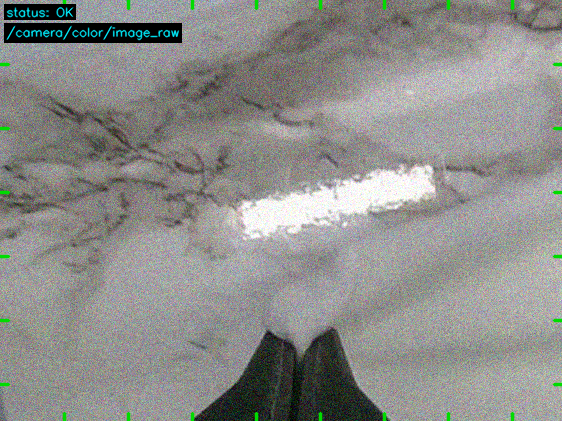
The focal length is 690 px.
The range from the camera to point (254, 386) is 4.1 inches.
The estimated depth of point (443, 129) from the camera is 10.1 inches.
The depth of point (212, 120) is 10.6 inches.
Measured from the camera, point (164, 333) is 10.6 inches away.
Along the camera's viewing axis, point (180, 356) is 10.6 inches out.
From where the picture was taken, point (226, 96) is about 10.6 inches away.
